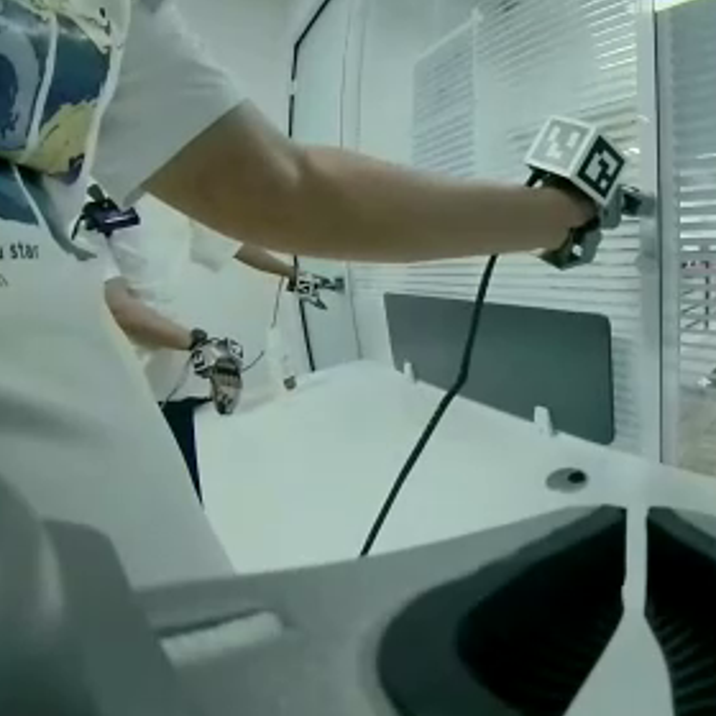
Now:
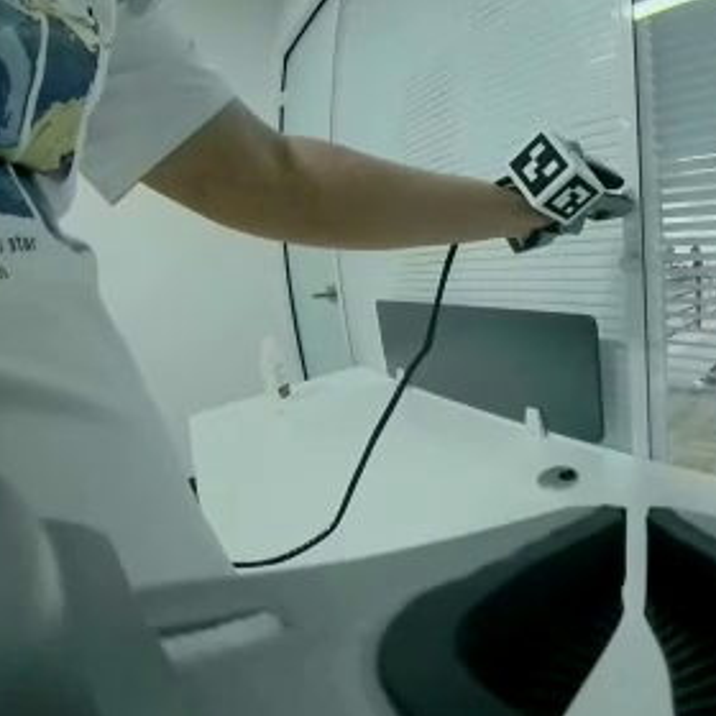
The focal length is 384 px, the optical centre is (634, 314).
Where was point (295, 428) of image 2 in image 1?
[301, 423]
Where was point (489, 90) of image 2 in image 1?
[503, 82]
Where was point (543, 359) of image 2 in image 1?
[553, 357]
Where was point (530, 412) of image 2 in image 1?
[539, 411]
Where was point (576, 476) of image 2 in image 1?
[585, 479]
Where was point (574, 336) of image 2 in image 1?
[585, 334]
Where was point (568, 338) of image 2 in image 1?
[580, 337]
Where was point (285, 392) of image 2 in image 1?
[290, 384]
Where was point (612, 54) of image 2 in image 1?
[631, 47]
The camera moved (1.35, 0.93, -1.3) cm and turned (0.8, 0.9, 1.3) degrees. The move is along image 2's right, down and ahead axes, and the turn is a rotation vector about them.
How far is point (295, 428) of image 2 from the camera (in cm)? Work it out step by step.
In image 1: (301, 423)
Lens distortion: too large to triangulate
Depth by eye ~ 75.3 cm
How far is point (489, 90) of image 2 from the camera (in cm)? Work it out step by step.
In image 1: (503, 82)
Lens distortion: too large to triangulate
Depth by eye ~ 73.4 cm
